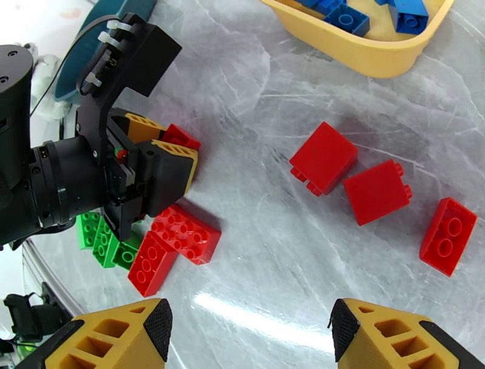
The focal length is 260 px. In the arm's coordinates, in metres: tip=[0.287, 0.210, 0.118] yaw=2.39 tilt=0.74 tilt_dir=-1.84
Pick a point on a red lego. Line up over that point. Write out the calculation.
Red lego: pixel (182, 137)
Going straight down, the gripper lands at: (307, 269)
Gap right in the image ~ -0.109 m
Gap up in the image ~ 0.116 m
Image right, in the arm's axes = (cos(yaw), sin(yaw)) = (cos(2.39), sin(2.39)) = (-0.731, 0.683)
Image up, in the arm's axes = (-sin(yaw), cos(yaw)) = (-0.683, -0.731)
Move = gap right * image right + gap up * image up = -0.109 * (-0.731, 0.683) + 0.116 * (-0.683, -0.731) = (0.000, -0.159) m
Target = tip + move = (0.287, 0.210) + (0.000, -0.159) = (0.287, 0.051) m
Length of the move = sqrt(0.000**2 + (-0.159)**2) = 0.159 m
Lined up before moving (within 0.02 m)? 0.159 >= 0.02, so no
